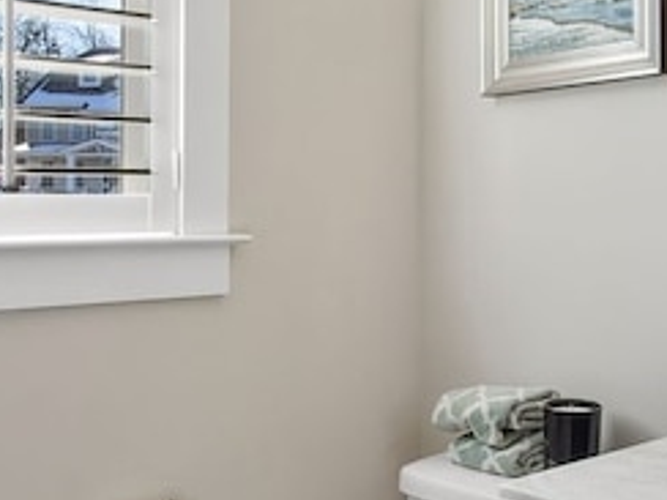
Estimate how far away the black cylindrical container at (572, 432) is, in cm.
153.8
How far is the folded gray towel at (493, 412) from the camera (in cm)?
163.9
